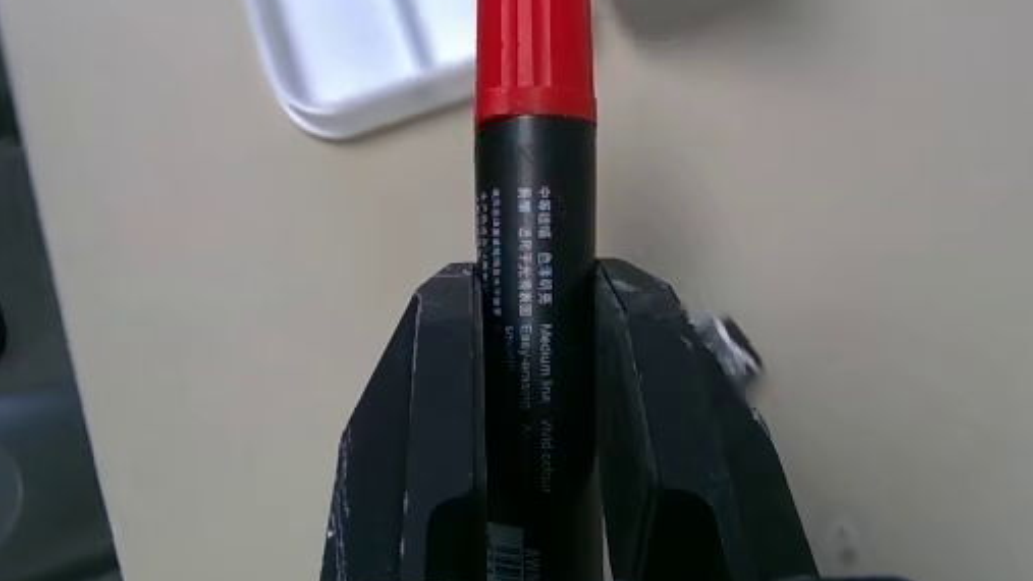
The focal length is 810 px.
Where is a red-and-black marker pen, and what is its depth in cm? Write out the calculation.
Position in the image: (532, 1)
Opposite edges: (476, 263), (593, 261)
Size in pixels = sqrt((593 - 476)**2 + (263 - 261)**2) = 117 px
Real size ~ 1.7 cm
Depth = focal length * real size / size in pixels = 810 * 1.7 / 117 = 11.8 cm
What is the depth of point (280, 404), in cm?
19.8
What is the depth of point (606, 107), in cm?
21.2
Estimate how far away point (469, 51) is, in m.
0.212
